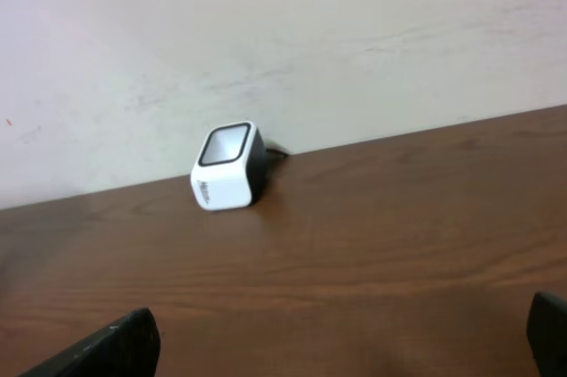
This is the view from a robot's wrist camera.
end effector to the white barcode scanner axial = 15.4 inches
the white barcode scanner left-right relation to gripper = left
